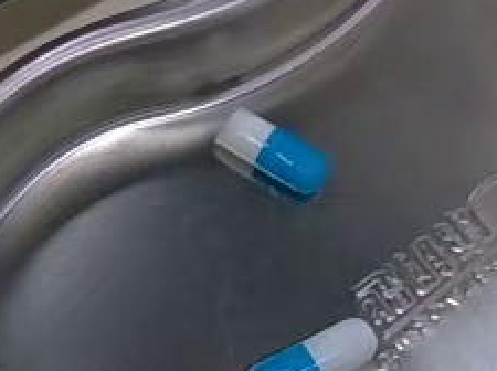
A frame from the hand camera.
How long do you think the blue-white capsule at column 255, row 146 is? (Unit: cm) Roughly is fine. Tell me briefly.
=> The real-world length of the blue-white capsule at column 255, row 146 comes to approximately 2 cm.
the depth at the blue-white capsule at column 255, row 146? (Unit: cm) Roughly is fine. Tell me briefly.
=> The z-distance from the camera to the blue-white capsule at column 255, row 146 is 14 cm.
